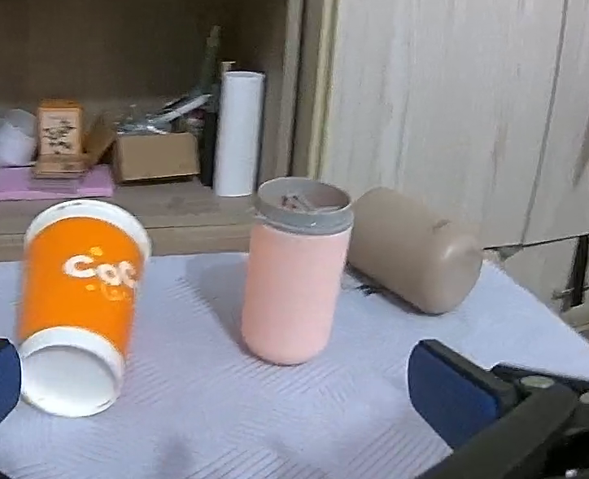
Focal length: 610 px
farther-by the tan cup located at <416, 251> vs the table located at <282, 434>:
120 mm
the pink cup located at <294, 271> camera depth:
367 mm
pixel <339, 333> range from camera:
450 mm
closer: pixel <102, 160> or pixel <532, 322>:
pixel <532, 322>
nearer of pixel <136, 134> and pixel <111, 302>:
pixel <111, 302>
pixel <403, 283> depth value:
477 mm
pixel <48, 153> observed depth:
872 mm
